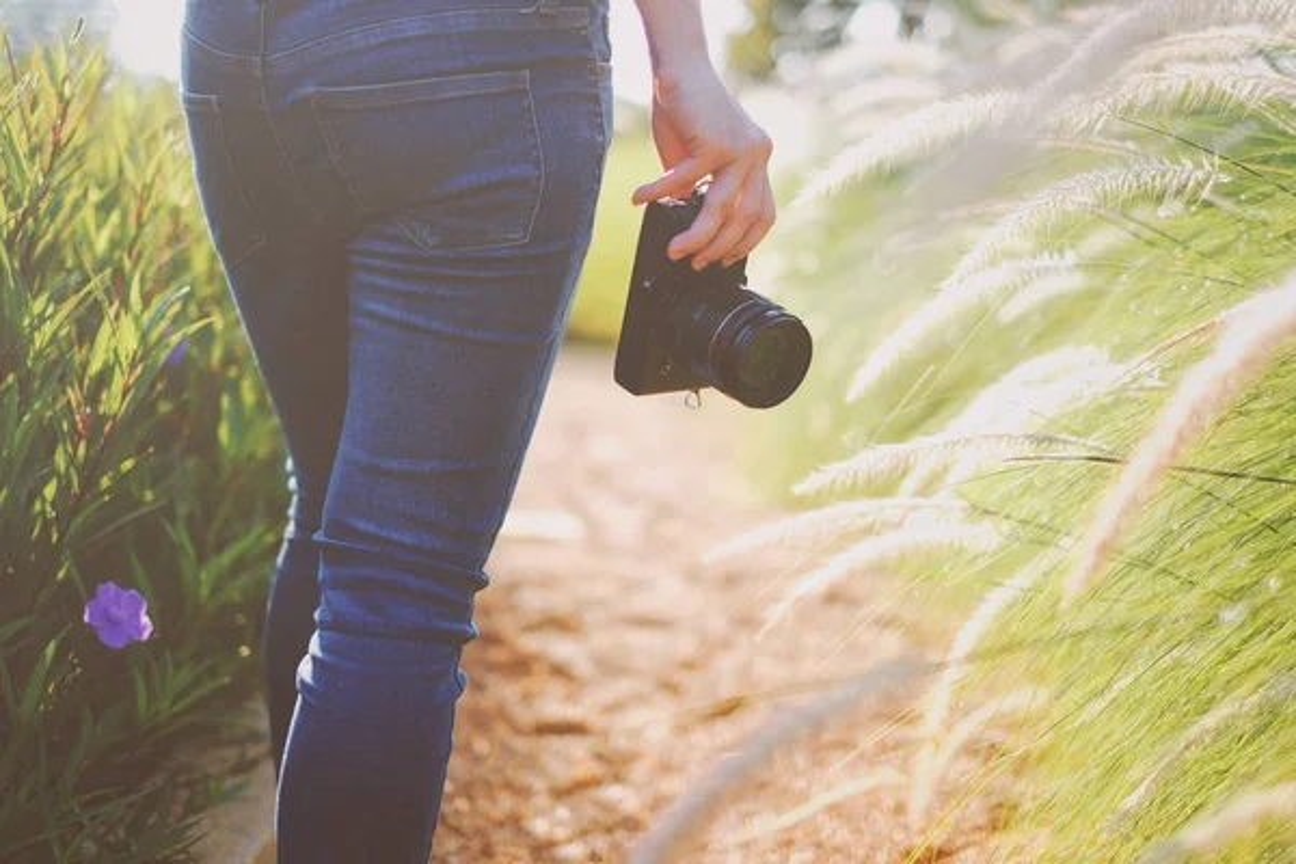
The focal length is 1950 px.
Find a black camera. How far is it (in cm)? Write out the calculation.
Pixel: (705, 325)
Endpoints: (636, 262), (785, 398)
Apparent size = √((785 − 636)² + (398 − 262)²) = 202 px
Real size ≈ 12.6 cm
Depth = focal length × real size / apparent size = 1950 × 12.6 / 202 = 121.6 cm
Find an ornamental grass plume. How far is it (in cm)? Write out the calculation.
Pixel: (927, 454)
Endpoints: (793, 487), (1104, 448)
Apparent size = √((1104 − 793)² + (487 − 448)²) = 313 px
Real size ≈ 19.3 cm
Depth = focal length × real size / apparent size = 1950 × 19.3 / 313 = 120.2 cm
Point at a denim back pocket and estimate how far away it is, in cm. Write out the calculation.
Pixel: (439, 156)
Endpoints: (318, 117), (543, 184)
Apparent size = √((543 − 318)² + (184 − 117)²) = 235 px
Real size ≈ 12.6 cm
Depth = focal length × real size / apparent size = 1950 × 12.6 / 235 = 104.6 cm
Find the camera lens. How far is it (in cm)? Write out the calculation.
Pixel: (741, 344)
Endpoints: (677, 305), (802, 379)
Apparent size = √((802 − 677)² + (379 − 305)²) = 145 px
Real size ≈ 9.0 cm
Depth = focal length × real size / apparent size = 1950 × 9.0 / 145 = 121.0 cm
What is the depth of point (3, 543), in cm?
126.7
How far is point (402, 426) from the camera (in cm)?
107.4
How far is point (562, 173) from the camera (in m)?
1.058
